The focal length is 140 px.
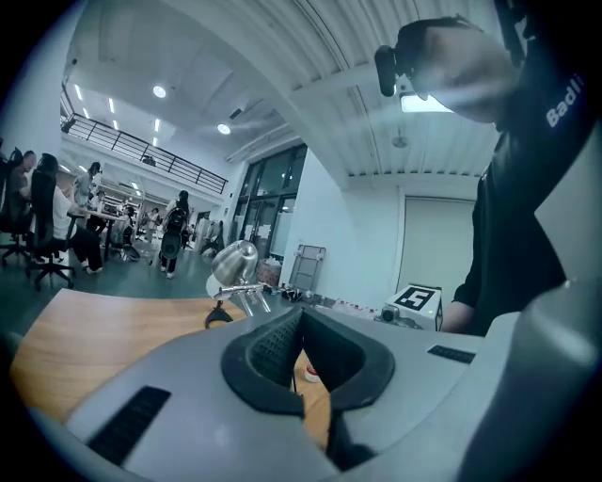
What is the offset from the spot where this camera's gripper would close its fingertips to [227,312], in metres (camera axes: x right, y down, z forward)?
(-0.431, 0.364, 0.602)

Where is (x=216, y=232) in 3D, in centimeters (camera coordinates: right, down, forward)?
(-335.6, -29.7, 519.9)

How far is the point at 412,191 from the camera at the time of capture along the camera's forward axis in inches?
83.35

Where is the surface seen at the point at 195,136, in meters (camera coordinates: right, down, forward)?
(-4.250, -4.133, 4.187)

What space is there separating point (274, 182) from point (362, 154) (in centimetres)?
326.8

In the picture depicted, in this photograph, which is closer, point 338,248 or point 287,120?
point 287,120

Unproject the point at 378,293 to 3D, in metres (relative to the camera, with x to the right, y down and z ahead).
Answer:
(1.302, 0.903, 2.127)

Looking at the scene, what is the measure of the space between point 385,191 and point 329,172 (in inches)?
43.97

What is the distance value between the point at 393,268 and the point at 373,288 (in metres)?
0.47

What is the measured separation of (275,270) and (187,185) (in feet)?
16.96

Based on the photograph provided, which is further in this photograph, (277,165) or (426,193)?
(277,165)

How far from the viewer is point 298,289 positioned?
8.846ft

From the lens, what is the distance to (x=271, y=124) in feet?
12.53

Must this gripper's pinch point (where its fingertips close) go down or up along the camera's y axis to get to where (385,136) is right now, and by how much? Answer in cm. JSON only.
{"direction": "up", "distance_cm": 146.0}

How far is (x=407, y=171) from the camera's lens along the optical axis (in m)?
2.08

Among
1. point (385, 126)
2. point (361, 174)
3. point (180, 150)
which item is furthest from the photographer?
point (180, 150)

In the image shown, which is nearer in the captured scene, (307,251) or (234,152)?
(307,251)

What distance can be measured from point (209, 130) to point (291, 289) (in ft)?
20.53

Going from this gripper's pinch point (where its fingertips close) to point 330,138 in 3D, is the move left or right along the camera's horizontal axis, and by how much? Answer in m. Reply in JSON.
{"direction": "right", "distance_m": 0.432}

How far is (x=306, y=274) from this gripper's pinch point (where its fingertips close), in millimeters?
2775

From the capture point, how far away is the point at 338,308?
2156 mm

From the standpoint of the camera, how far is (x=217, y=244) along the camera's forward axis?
4.96m

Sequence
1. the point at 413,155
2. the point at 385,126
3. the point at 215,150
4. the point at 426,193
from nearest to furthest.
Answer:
1. the point at 385,126
2. the point at 413,155
3. the point at 426,193
4. the point at 215,150

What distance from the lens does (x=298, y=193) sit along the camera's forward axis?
341.2 cm

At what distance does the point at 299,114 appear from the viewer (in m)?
1.32

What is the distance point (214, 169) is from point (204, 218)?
223.9cm

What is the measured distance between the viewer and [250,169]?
5.66 metres
